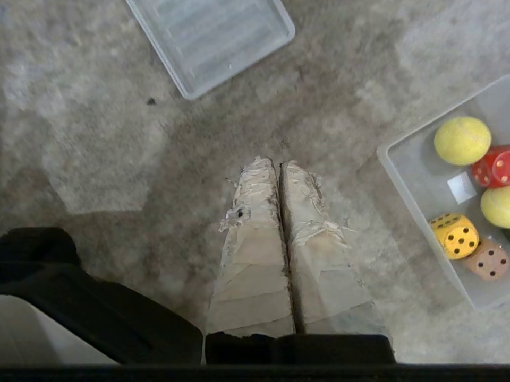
If you cropped rows off the bottom of the photo one at a time, which of the peach die located at (489, 260) or the ribbed lid would disappear first?
1) the ribbed lid
2) the peach die
2
Rotate this image 180 degrees: would the ribbed lid then appear higher than the peach die located at (489, 260)?
1) no
2) yes
1
After swapping the red die located at (500, 165) with the ribbed lid, is the red die located at (500, 165) on the left or right side of the ribbed lid, as seen by the camera?
1) left
2) right
1
From the camera's view, does putting your hand on the right side of the red die located at (500, 165) and pushing move the red die located at (500, 165) toward the ribbed lid?
1) yes
2) no
1
If the robot grabbed at the view's centre and missed the yellow die located at (455, 235), on which side of the yellow die located at (455, 235) did that attempt land, left or right?
1) left
2) right
1
